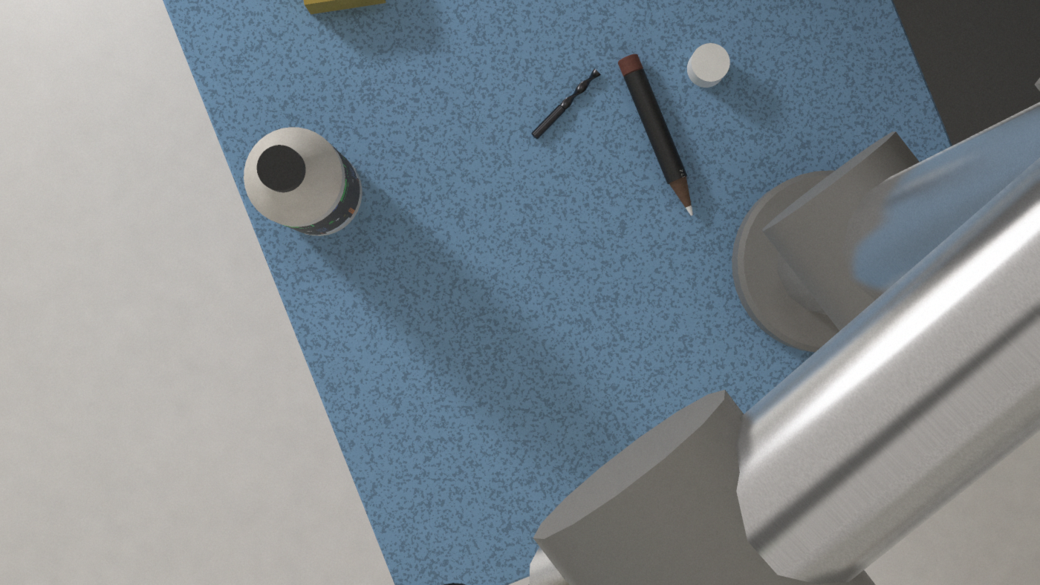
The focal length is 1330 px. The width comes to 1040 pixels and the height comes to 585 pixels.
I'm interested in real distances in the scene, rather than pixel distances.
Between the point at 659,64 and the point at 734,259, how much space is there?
0.163 meters

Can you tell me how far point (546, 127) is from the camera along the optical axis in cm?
102.6

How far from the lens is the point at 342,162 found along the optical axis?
0.932 meters

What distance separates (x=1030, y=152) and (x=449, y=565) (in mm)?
591

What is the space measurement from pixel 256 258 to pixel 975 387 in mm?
1517

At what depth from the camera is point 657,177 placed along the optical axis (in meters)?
1.032

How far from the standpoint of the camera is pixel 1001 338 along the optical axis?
0.492 meters

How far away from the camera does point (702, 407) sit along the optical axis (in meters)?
0.577

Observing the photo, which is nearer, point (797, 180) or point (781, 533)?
point (781, 533)

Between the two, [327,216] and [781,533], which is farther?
[327,216]

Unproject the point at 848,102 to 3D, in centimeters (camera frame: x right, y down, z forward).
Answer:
(25.6, -14.8, 103.3)

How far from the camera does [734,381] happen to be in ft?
3.374

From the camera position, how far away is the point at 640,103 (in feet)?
3.339

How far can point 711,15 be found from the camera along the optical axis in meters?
1.034

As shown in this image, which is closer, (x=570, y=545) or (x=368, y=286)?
(x=570, y=545)

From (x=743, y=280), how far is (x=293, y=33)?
39.7 centimetres

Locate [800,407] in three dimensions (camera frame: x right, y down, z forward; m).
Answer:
(0.112, 0.046, 0.530)
